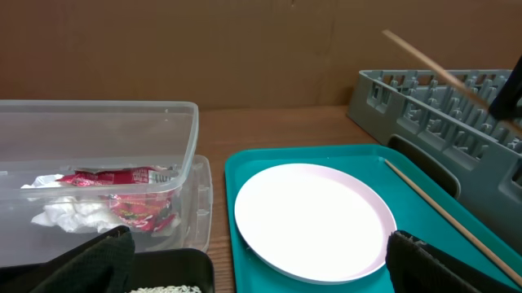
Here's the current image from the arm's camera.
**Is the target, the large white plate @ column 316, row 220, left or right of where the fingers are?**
Right!

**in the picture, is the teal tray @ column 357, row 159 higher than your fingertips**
Yes.

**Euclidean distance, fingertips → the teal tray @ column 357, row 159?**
My estimate: 392 millimetres.

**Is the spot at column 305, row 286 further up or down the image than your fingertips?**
The spot at column 305, row 286 is further down in the image.

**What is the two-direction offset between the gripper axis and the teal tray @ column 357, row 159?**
Move the gripper 162 millimetres right and 146 millimetres down.

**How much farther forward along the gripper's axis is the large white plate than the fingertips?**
Looks like 178 millimetres.

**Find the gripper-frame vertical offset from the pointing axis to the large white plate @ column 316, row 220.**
Go 149 millimetres down.

